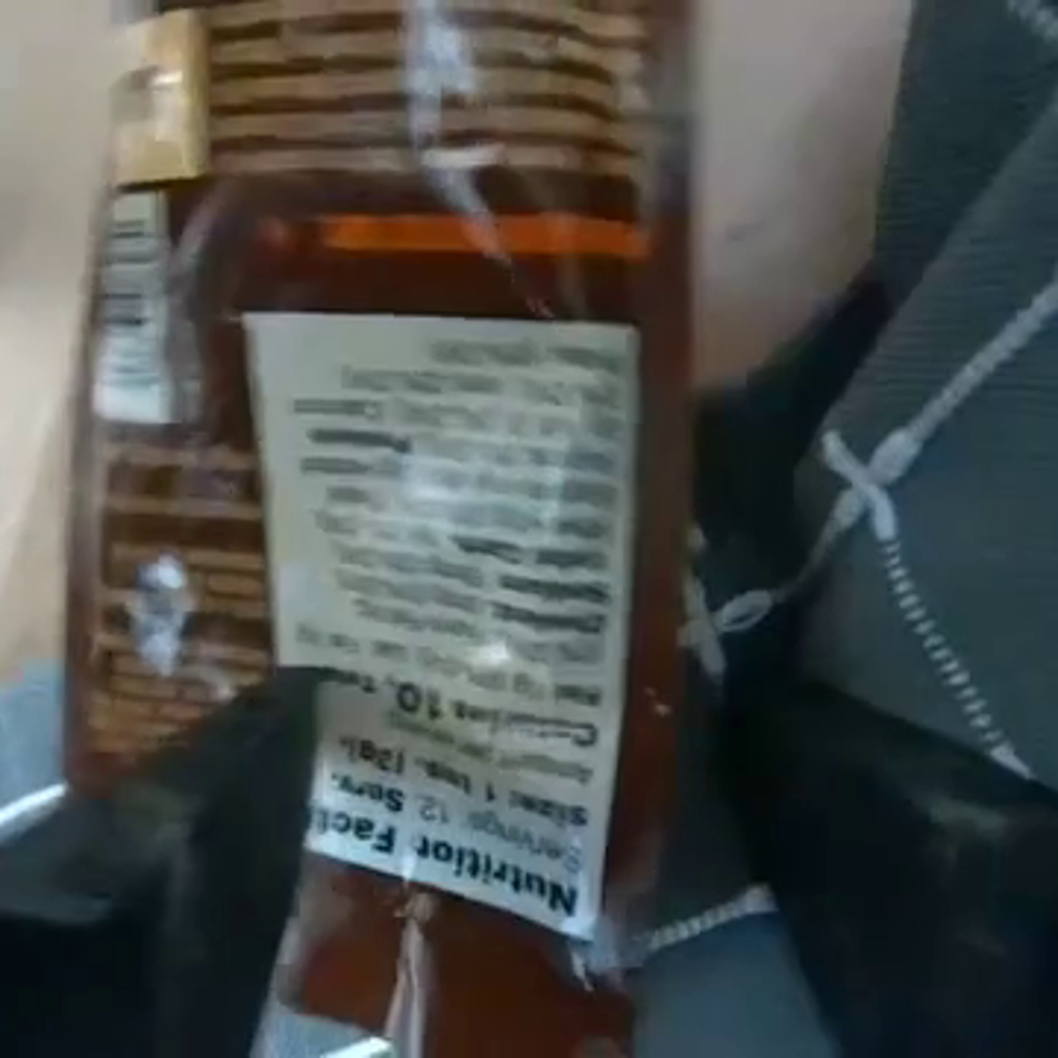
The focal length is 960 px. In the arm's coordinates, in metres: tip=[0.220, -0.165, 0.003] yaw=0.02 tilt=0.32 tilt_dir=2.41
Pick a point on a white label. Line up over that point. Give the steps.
White label: pixel (433, 559)
Spot straight below the gripper: (511, 702)
Gap right in the image ~ -0.007 m
Gap up in the image ~ 0.018 m
Image right, in the arm's axes = (cos(yaw), sin(yaw)) = (cos(0.02), sin(0.02)) = (1.000, 0.020)
Image up, in the arm's axes = (-sin(yaw), cos(yaw)) = (-0.020, 1.000)
Move = gap right * image right + gap up * image up = -0.007 * (1.000, 0.020) + 0.018 * (-0.020, 1.000) = (-0.007, 0.018) m
Target = tip + move = (0.220, -0.165) + (-0.007, 0.018) = (0.213, -0.147) m
Length of the move = sqrt((-0.007)**2 + 0.018**2) = 0.019 m
Already lined up (within 0.02 m)? 0.019 < 0.02, so yes
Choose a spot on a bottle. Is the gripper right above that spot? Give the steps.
Bottle: pixel (392, 442)
Spot straight below the gripper: (511, 702)
Gap right in the image ~ -0.011 m
Gap up in the image ~ 0.030 m
Image right, in the arm's axes = (cos(yaw), sin(yaw)) = (cos(0.02), sin(0.02)) = (1.000, 0.020)
Image up, in the arm's axes = (-sin(yaw), cos(yaw)) = (-0.020, 1.000)
Move = gap right * image right + gap up * image up = -0.011 * (1.000, 0.020) + 0.030 * (-0.020, 1.000) = (-0.012, 0.030) m
Target = tip + move = (0.220, -0.165) + (-0.012, 0.030) = (0.208, -0.135) m
Length of the move = sqrt((-0.012)**2 + 0.030**2) = 0.032 m
Lined up (within 0.02 m)? 0.032 >= 0.02, so no
